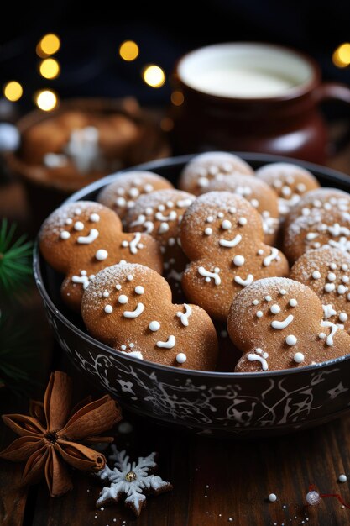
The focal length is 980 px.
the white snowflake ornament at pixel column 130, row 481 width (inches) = 1.4
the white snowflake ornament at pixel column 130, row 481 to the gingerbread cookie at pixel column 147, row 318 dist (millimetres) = 85
